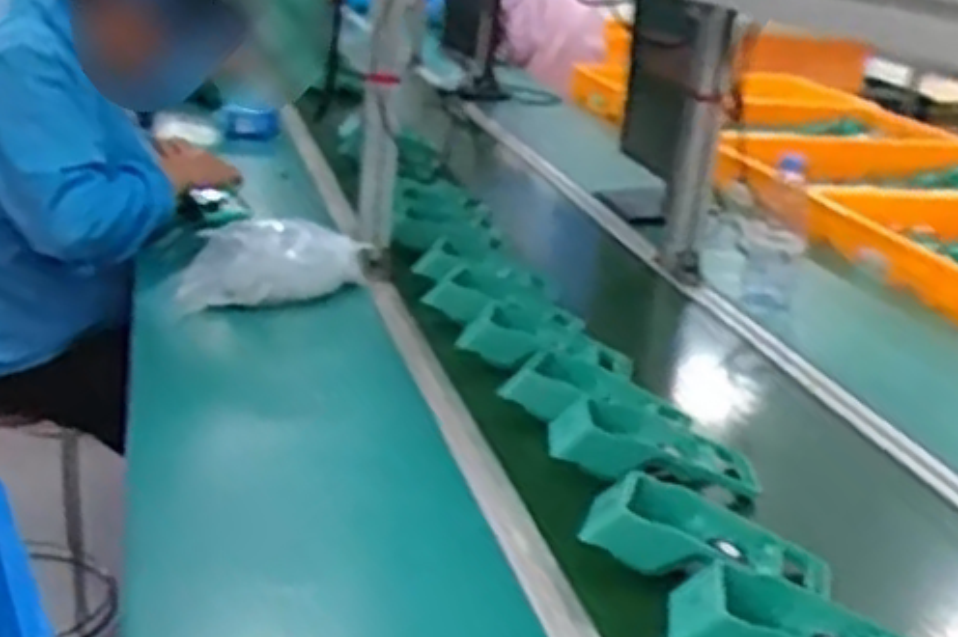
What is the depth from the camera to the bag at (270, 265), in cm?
153.1
